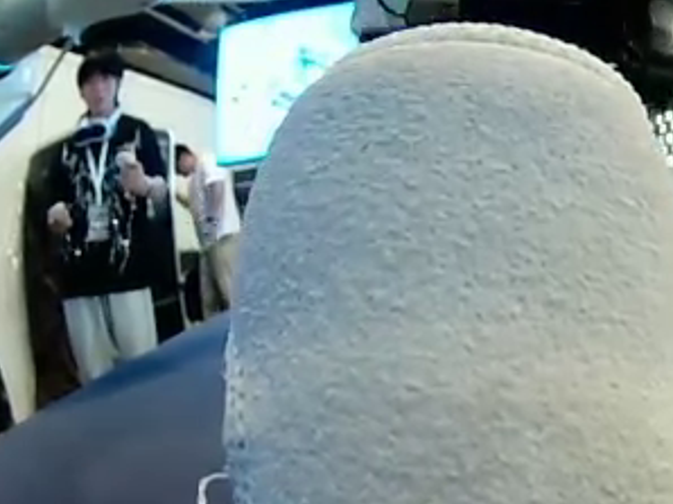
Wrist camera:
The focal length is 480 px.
Q: the depth at point 107,426?
(A) 10 cm
(B) 6 cm
(C) 29 cm
(D) 17 cm
A: (C) 29 cm
Q: Straight-line distance, point 486,184 to point 269,32?
(A) 389 cm
(B) 114 cm
(C) 211 cm
A: (C) 211 cm
Q: Please identify which of point 269,32 and point 172,450 is nearest the camera.
(A) point 172,450
(B) point 269,32
A: (A) point 172,450
Q: How much distance separates the camera from point 608,353?
(A) 4 cm
(B) 3 cm
A: (A) 4 cm
Q: Give me the depth of point 147,50.
(A) 374 cm
(B) 186 cm
(C) 93 cm
A: (A) 374 cm
Q: Is point 486,184 at less than 4 cm from the camera?
(A) No
(B) Yes
A: (A) No
